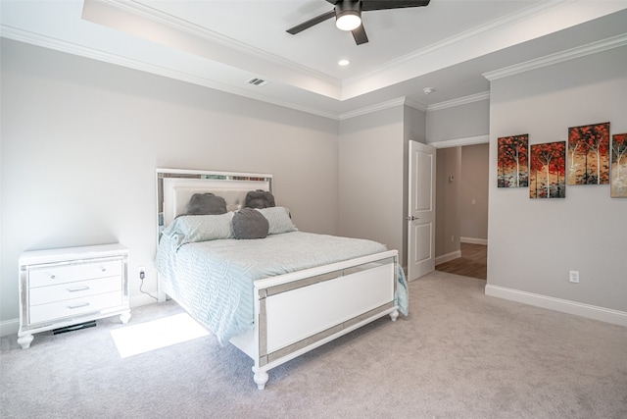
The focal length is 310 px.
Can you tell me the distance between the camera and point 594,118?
9.54 feet

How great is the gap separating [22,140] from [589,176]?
17.0ft

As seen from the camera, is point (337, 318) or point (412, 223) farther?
point (412, 223)

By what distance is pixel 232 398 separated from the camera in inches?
71.6

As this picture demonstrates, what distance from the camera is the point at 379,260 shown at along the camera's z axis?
9.05 ft

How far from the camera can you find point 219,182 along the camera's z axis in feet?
12.5

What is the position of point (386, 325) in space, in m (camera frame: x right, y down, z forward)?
(0.68, 1.07, 2.83)

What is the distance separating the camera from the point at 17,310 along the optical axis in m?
2.67

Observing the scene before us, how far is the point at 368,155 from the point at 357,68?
1.37 metres

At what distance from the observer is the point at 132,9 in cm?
262

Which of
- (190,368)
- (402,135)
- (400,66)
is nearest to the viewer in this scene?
(190,368)

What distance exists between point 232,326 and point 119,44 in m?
2.75

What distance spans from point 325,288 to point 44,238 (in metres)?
2.59

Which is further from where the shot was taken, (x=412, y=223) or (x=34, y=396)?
(x=412, y=223)

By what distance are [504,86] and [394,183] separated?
5.76ft

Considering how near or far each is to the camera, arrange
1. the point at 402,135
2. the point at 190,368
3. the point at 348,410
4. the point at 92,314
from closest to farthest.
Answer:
the point at 348,410, the point at 190,368, the point at 92,314, the point at 402,135

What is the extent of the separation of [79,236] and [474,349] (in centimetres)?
364

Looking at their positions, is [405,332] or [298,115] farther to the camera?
[298,115]

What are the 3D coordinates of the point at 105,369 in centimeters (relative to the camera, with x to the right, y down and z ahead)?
(-145, 111, 212)

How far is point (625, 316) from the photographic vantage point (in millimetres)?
2764

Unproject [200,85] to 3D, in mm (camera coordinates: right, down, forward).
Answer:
(-1362, -1486, 3676)

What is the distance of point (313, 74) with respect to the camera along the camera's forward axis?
159 inches

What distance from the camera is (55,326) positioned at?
2500 millimetres
